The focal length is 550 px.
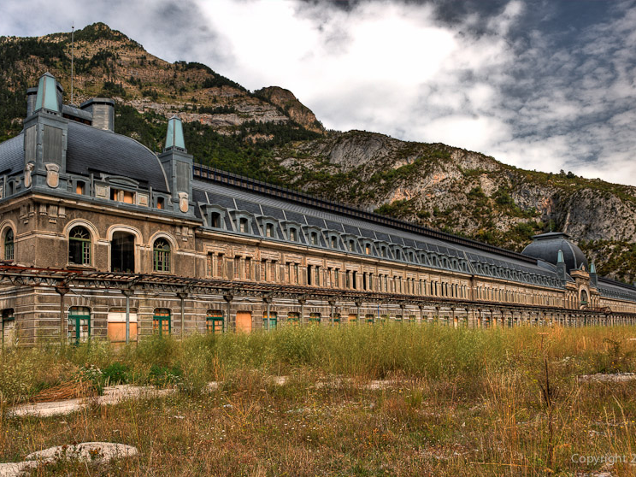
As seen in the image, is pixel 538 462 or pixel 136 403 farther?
pixel 136 403

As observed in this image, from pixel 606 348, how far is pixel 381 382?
31.1 ft

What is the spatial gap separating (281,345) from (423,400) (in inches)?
330

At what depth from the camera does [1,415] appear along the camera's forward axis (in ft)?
31.8

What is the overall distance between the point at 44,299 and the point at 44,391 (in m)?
16.3

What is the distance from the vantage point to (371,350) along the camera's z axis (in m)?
15.5

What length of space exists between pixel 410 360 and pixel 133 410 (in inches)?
284

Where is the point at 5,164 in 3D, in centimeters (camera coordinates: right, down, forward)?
(-1814, -429, 3250)

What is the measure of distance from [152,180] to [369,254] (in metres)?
24.7

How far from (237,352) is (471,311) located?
52.6 meters

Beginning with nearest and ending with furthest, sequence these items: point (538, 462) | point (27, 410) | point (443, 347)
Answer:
1. point (538, 462)
2. point (27, 410)
3. point (443, 347)

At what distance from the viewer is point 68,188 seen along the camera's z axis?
30.0 meters

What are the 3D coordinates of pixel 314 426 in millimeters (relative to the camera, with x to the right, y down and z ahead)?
(-58, 3095, 8970)

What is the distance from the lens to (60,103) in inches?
1301

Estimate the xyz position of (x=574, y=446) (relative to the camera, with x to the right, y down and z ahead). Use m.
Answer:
(3.27, 2.65, 6.82)

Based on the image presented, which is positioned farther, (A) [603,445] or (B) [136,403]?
(B) [136,403]

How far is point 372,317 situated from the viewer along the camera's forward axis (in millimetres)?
48407

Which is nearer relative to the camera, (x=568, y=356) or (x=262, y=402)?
(x=262, y=402)

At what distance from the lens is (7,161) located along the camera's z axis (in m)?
32.5

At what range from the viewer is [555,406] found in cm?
927

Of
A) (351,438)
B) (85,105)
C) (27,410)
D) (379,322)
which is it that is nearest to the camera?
(351,438)

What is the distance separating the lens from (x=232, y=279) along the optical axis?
128ft

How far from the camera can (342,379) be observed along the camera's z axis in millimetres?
13291
